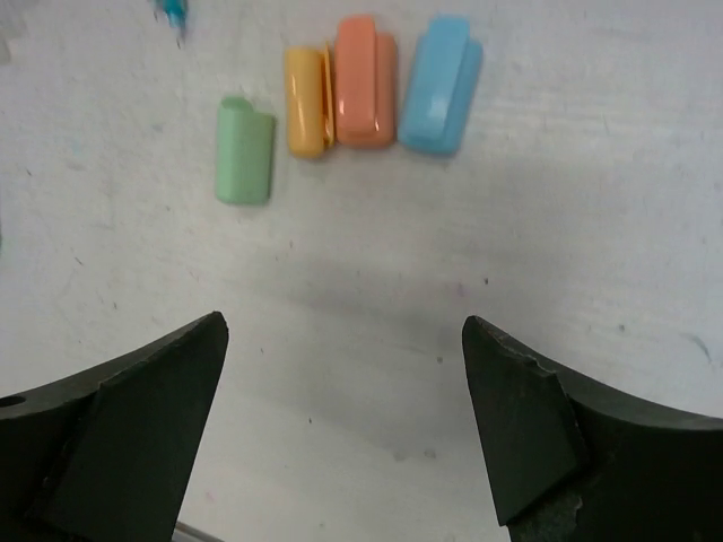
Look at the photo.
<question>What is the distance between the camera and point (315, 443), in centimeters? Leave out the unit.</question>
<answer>22.8</answer>
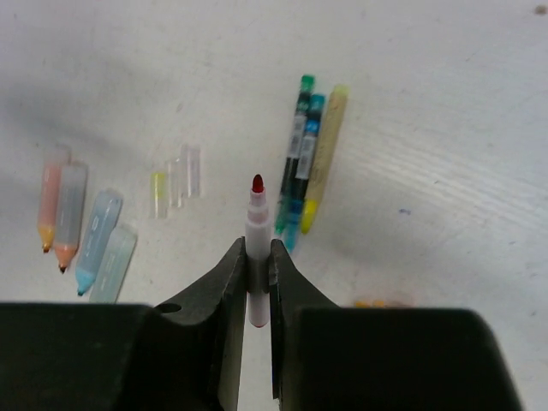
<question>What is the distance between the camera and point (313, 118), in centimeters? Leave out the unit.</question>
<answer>23.5</answer>
